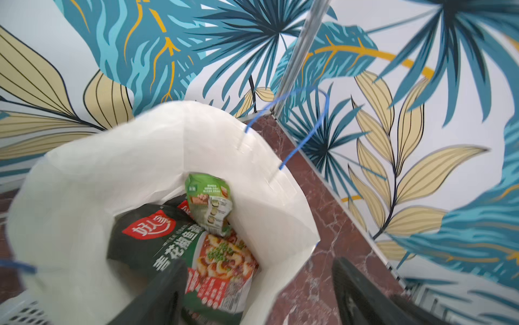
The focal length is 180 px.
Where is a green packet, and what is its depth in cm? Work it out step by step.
Pixel: (208, 190)
Edge pixels: (188, 205), (232, 205)
Apparent size = 232 - 188 = 44 px
True size ≈ 9.3 cm
Distance = focal length · true size / apparent size = 180 · 9.3 / 44 = 38.0 cm
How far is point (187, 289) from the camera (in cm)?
27.6
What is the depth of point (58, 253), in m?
0.18
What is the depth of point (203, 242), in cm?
34.7
